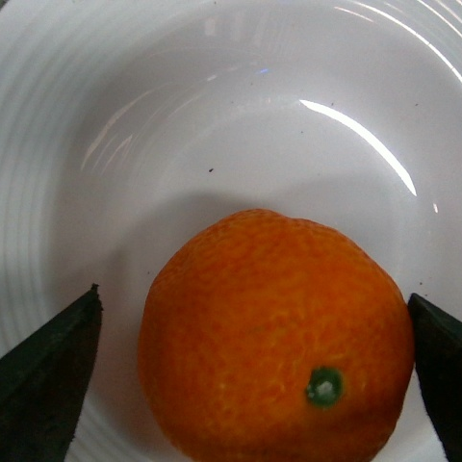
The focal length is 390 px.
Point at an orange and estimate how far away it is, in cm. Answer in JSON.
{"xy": [278, 333], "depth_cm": 7.7}
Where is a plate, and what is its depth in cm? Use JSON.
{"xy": [33, 173], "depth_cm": 10.6}
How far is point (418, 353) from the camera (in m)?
0.09
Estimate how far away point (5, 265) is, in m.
0.10
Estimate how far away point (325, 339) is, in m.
0.08
